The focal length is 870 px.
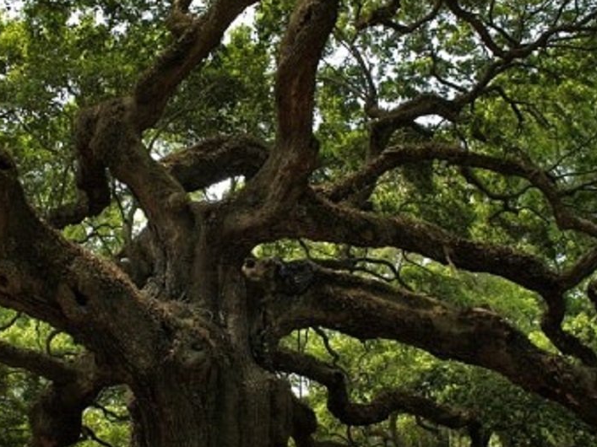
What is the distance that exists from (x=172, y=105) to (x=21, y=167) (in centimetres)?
256

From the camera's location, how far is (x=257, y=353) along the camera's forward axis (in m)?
8.51

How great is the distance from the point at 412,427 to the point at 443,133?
1454 centimetres

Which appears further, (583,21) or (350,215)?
(583,21)

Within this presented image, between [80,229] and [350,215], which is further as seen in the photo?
[80,229]

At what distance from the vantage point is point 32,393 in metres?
17.7

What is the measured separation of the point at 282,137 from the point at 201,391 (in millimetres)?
2334

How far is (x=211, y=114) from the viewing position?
12.3 metres

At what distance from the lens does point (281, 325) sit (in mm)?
8870

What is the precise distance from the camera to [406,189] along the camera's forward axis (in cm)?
1312

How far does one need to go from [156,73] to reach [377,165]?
8.19 feet

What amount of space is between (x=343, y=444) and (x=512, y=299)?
11.6 meters

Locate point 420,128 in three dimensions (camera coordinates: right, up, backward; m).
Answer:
(1.64, 1.28, -11.97)

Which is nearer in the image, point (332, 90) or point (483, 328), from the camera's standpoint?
point (483, 328)

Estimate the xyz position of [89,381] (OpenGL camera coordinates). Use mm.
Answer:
(-2214, -1685, -9074)

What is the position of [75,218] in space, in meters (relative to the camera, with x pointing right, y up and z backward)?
(-2.60, 0.05, -9.94)

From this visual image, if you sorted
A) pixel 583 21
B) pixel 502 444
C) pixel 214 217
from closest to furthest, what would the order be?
pixel 214 217
pixel 583 21
pixel 502 444

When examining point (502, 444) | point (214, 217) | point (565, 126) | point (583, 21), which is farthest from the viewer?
point (502, 444)

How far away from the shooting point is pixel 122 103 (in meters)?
8.75

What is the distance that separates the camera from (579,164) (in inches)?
495

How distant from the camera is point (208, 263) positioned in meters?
8.47

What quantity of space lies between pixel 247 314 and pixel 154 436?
177cm

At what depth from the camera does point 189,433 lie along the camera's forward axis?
23.7ft
